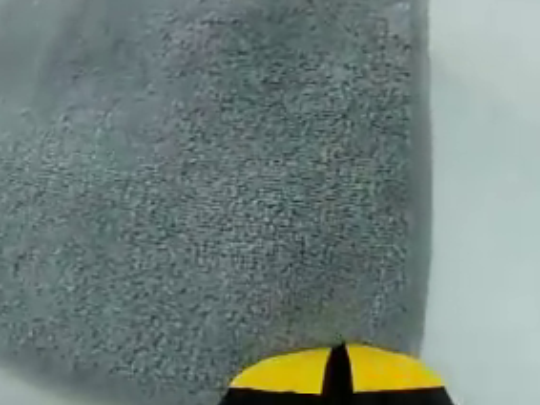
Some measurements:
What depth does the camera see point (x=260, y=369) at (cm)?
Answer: About 10.0 cm.
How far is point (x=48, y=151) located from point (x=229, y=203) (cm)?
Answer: About 7.7 cm.
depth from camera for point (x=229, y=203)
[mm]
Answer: About 128 mm.
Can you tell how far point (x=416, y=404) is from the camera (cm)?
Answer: About 7.9 cm.
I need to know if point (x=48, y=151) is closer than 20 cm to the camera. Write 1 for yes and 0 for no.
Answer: 1
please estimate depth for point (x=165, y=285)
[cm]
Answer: About 12.3 cm.
